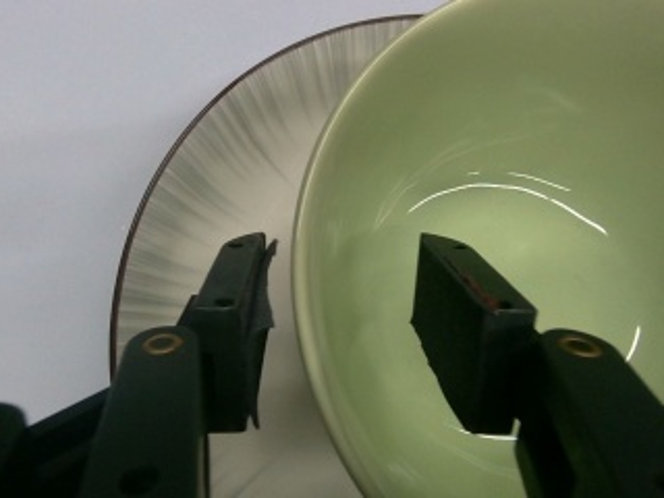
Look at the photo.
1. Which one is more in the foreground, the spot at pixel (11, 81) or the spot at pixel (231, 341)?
The spot at pixel (231, 341)
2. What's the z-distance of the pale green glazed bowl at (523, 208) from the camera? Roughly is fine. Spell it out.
Fourteen centimetres
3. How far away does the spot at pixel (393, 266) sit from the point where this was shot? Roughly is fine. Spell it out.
Thirteen centimetres
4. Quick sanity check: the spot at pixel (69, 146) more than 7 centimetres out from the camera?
Yes
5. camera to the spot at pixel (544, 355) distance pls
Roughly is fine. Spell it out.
Seven centimetres
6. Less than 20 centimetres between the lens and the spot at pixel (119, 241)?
Yes
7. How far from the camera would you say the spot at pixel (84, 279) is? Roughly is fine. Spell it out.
Thirteen centimetres
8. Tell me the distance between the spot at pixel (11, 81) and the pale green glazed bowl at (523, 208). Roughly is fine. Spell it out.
Seventeen centimetres
